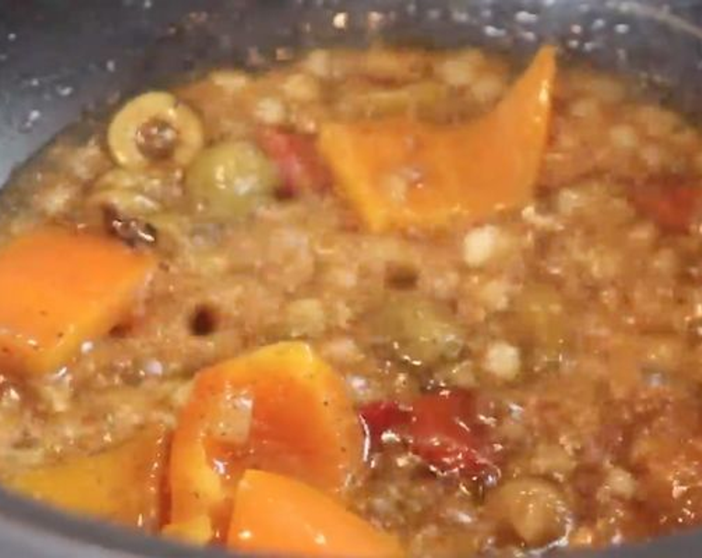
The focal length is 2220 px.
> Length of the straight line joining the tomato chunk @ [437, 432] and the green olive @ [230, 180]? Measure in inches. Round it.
3 inches
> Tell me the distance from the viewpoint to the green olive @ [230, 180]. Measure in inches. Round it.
16 inches
